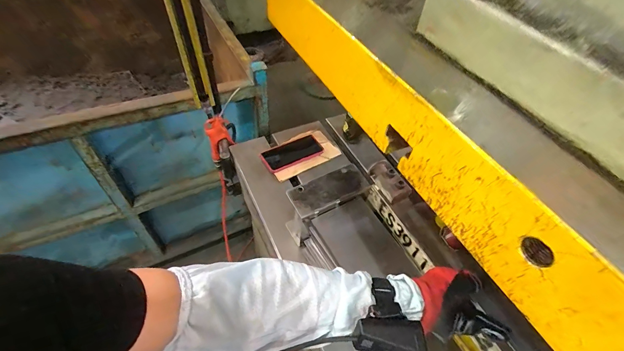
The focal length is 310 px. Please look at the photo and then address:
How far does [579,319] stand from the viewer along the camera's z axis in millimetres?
201

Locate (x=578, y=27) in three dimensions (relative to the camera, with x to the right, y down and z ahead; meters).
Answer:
(0.197, -0.110, 0.227)

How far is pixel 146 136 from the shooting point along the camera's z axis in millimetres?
1020

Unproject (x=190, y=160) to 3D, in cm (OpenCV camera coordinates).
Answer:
(-48.3, -5.8, 121.9)

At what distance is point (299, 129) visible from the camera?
947 millimetres

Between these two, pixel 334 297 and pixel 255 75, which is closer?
pixel 334 297

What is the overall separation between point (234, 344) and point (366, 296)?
0.145 metres

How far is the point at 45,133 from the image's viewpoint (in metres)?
0.840

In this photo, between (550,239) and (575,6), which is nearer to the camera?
(550,239)

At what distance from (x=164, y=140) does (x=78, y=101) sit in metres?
0.998

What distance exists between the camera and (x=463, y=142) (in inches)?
9.61

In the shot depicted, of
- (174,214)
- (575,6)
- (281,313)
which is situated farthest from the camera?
(174,214)

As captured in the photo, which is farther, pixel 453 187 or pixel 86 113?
pixel 86 113

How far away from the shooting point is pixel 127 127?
0.947 meters

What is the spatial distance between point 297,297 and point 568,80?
0.303 metres

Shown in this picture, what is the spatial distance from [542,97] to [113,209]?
1325mm

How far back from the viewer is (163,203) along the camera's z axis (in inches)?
50.76

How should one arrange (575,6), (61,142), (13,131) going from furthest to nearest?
(61,142)
(13,131)
(575,6)

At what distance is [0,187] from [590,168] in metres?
1.339

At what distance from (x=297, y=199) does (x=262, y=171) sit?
9.76 inches

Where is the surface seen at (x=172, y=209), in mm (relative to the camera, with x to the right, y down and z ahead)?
(-633, 156, 1390)

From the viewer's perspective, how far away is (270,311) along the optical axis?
1.032ft

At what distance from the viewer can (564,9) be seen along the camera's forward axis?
0.234 m
